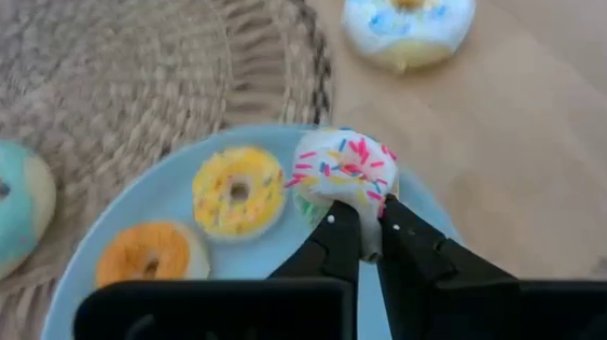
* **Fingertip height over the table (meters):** 0.080
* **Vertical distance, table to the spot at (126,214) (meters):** 0.020
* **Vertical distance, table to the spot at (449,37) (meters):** 0.027
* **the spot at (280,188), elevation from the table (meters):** 0.023
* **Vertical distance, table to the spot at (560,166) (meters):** 0.000
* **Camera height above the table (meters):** 0.186
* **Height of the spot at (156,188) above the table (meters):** 0.019
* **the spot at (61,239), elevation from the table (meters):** 0.000
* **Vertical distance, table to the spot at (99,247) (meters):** 0.022
